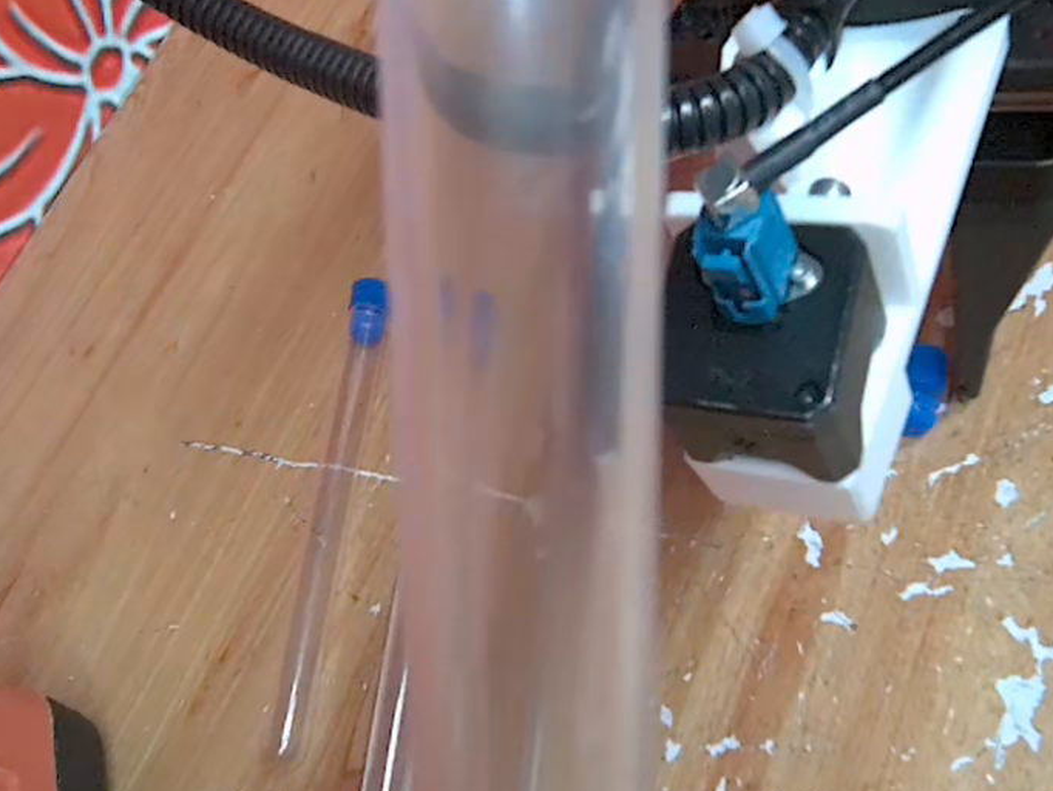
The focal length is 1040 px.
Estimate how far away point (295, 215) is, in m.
0.441
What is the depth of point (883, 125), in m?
0.183
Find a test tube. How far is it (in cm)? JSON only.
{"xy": [306, 600], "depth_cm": 34.1}
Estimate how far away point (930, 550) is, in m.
0.260
